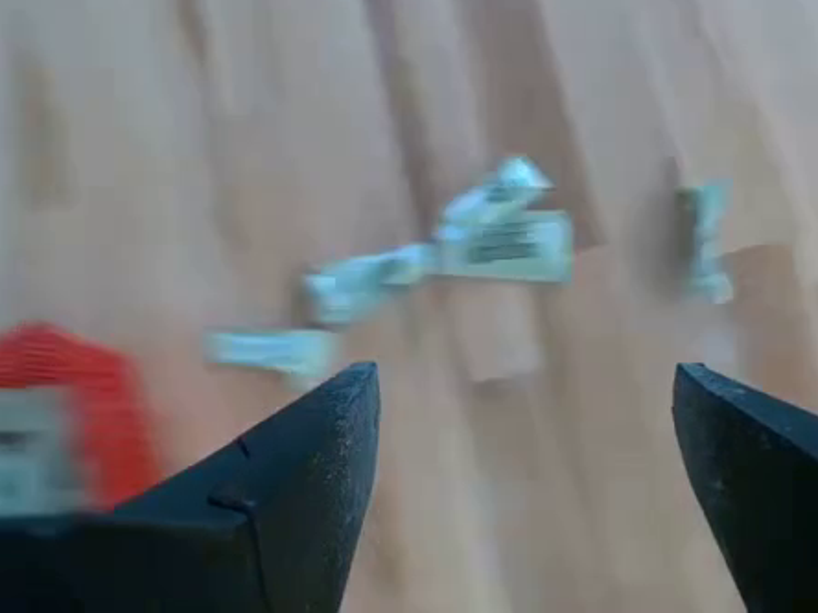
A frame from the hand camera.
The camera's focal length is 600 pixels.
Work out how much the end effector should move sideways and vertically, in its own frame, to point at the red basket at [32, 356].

The gripper should go 21.4 cm left and 7.0 cm down.

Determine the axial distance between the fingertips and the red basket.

14.4 cm ahead.

